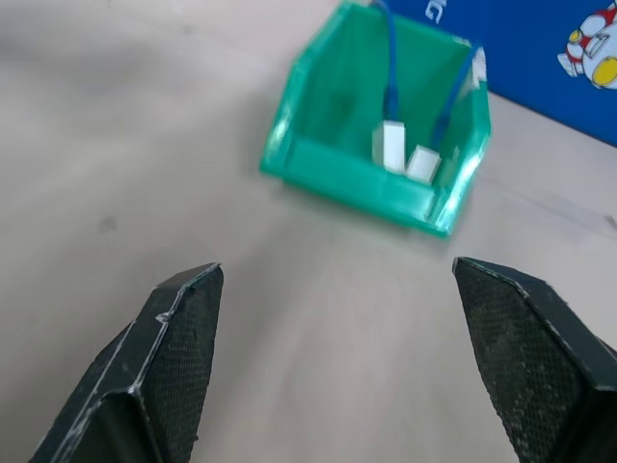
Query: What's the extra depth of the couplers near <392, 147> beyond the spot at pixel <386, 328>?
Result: Measured from the camera, the couplers near <392, 147> sits behind the spot at pixel <386, 328> by 5.1 cm.
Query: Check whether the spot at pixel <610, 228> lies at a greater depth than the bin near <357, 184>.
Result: Yep
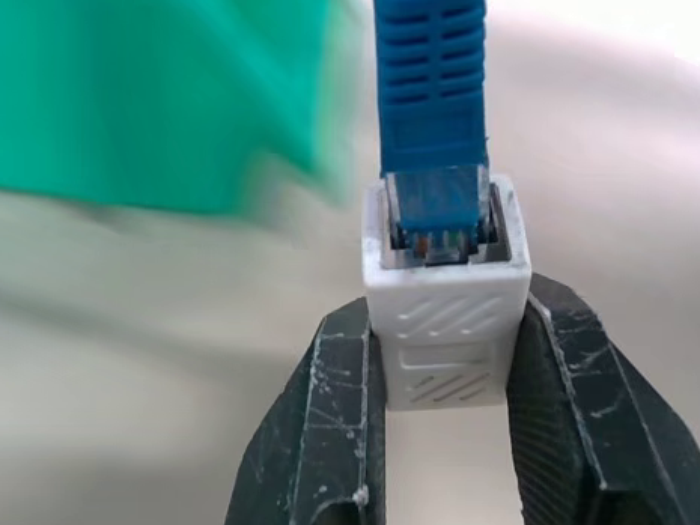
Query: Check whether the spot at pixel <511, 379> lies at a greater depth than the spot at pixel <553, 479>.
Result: Yep
